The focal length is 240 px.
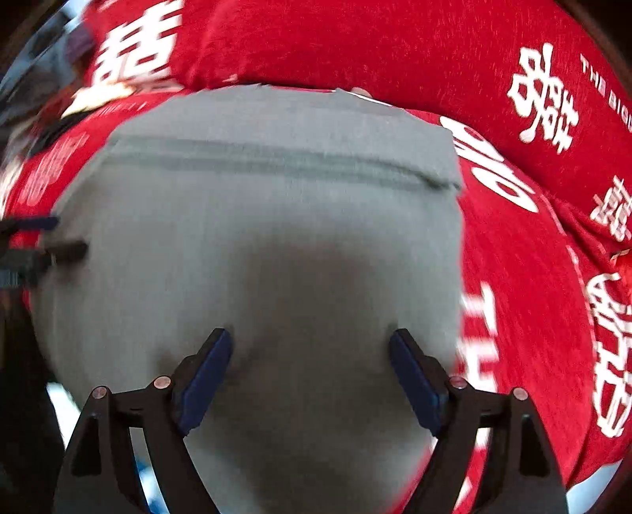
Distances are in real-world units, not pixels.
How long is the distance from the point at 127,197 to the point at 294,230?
0.17 meters

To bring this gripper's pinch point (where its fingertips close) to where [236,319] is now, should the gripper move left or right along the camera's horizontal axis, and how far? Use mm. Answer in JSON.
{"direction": "left", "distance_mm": 41}

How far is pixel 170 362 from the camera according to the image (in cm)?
11.1

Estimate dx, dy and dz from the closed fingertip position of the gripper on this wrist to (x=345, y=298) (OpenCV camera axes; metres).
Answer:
(0.018, -0.021, 0.003)

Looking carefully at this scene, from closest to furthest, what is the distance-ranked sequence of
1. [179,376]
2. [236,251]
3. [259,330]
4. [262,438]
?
[179,376] → [262,438] → [259,330] → [236,251]

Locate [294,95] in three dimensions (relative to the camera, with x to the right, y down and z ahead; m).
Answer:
(-0.025, -0.263, 0.300)

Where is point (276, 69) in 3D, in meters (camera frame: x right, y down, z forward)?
(-0.059, -0.350, 0.316)

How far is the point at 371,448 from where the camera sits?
0.09 metres

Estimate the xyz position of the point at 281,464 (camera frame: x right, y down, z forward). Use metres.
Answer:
(-0.014, 0.094, 0.089)

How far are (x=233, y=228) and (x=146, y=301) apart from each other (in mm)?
76

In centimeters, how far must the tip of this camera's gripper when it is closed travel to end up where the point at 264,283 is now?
4.0

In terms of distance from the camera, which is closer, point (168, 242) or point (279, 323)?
point (279, 323)

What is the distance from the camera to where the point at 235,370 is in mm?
112

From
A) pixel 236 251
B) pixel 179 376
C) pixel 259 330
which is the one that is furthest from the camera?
pixel 236 251

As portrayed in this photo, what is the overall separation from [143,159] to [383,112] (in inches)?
11.83

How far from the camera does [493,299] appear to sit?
0.446 feet

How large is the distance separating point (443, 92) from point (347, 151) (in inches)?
10.64

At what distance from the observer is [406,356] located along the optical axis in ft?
0.32

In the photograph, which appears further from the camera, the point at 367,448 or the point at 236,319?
the point at 236,319

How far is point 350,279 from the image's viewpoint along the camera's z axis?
5.41 inches

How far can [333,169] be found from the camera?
0.583 feet

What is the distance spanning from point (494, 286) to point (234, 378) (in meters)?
0.18

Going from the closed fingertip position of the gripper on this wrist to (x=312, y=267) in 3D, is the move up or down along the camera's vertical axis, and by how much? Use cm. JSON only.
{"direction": "up", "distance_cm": 3.7}

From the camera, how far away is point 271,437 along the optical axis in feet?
0.32

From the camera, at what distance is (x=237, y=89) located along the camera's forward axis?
1.008 ft

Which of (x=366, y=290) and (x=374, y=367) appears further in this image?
(x=366, y=290)

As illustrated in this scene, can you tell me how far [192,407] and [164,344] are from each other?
0.07 metres
